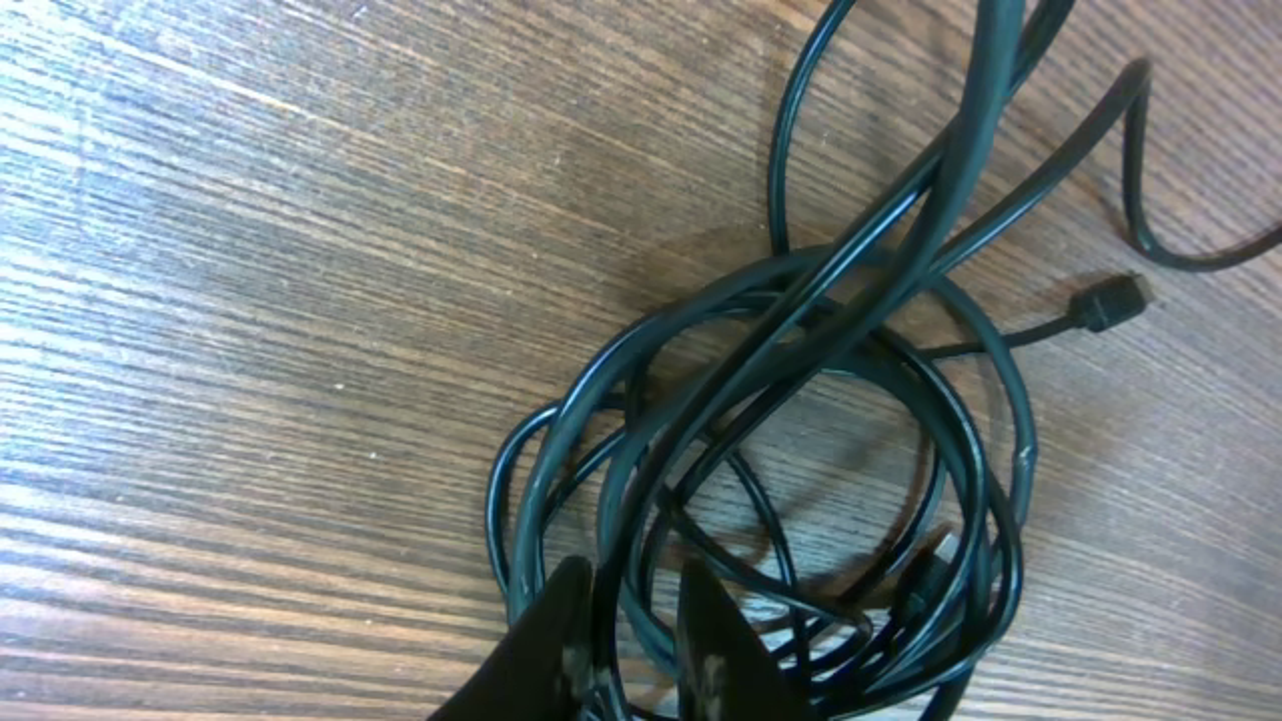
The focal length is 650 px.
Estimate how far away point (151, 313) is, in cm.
10.6
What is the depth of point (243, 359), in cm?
11.3
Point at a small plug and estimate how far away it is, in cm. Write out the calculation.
Position in the image: (1114, 299)
Opposite edges: (1073, 320), (1147, 285)
Apparent size = sqrt((1147 - 1073)^2 + (320 - 285)^2) = 82 px
Actual size ≈ 2.1 cm
Distance = focal length * actual size / apparent size = 650 * 2.1 / 82 = 16.6 cm
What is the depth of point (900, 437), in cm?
16.0
